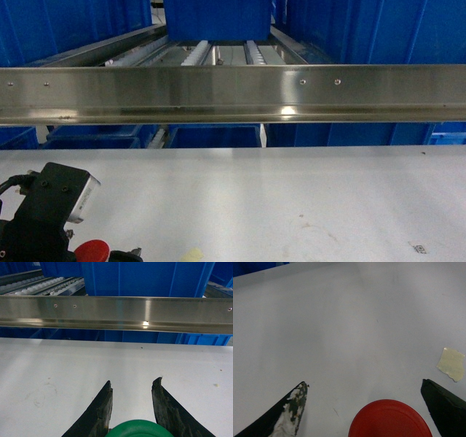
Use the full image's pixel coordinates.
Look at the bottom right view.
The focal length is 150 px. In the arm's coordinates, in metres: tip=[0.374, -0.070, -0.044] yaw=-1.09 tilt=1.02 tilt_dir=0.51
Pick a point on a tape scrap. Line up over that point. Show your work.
Tape scrap: pixel (452, 364)
Going straight down, the gripper lands at: (367, 399)
Error right in the image ≈ 0.090 m
Error up in the image ≈ 0.032 m
Image right, in the arm's axes = (cos(yaw), sin(yaw)) = (cos(-1.09), sin(-1.09)) = (0.462, -0.887)
Image up, in the arm's axes = (-sin(yaw), cos(yaw)) = (0.887, 0.462)
Move = error right · image right + error up · image up = 0.090 · (0.462, -0.887) + 0.032 · (0.887, 0.462) = (0.070, -0.065) m
New position = tip + move = (0.374, -0.070) + (0.070, -0.065) = (0.444, -0.135) m
Distance to move = √(0.070² + (-0.065)²) = 0.096 m
Already lined up (within 0.02 m)? 0.096 ≥ 0.02, so no
